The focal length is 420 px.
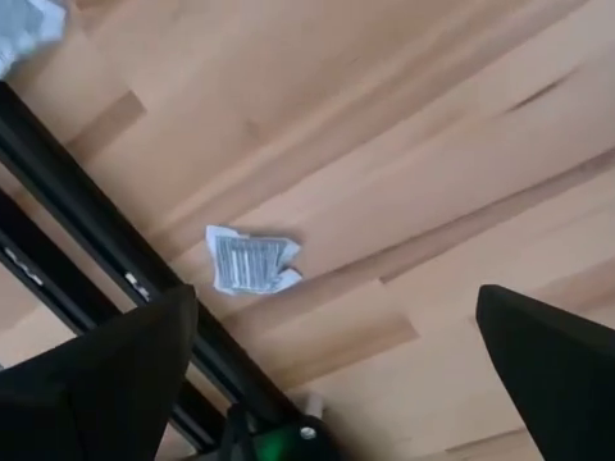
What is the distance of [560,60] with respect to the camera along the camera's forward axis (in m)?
0.169

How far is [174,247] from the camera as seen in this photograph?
0.239m

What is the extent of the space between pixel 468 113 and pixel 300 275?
118 millimetres

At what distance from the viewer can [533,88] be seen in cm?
17.5

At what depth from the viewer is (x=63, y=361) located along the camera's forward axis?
0.064m

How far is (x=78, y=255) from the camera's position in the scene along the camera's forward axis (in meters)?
0.254

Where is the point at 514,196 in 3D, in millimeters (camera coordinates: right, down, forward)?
(98, -16, 196)

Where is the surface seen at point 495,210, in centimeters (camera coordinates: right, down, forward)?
(9.1, -1.0, 20.0)

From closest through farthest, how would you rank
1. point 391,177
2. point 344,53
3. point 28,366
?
point 28,366, point 344,53, point 391,177

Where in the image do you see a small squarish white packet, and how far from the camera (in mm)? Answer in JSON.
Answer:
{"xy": [253, 260], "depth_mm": 228}

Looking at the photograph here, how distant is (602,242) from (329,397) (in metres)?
0.181

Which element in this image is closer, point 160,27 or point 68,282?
point 160,27

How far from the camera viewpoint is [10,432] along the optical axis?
0.047 metres

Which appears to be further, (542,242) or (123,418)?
(542,242)

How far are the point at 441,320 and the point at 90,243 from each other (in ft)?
0.651

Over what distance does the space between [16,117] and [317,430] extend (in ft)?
0.793

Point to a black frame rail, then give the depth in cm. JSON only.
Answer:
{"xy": [45, 179], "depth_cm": 21.1}

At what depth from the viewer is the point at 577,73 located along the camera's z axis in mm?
170

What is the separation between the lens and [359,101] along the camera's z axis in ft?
0.620
